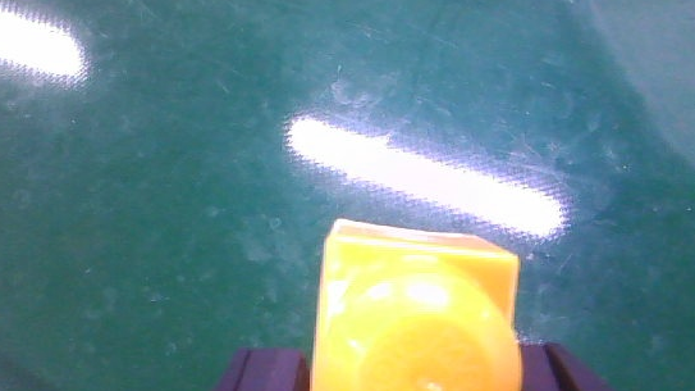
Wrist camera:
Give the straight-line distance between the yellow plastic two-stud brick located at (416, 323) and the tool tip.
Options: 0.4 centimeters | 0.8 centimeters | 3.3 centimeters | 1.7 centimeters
3.3 centimeters
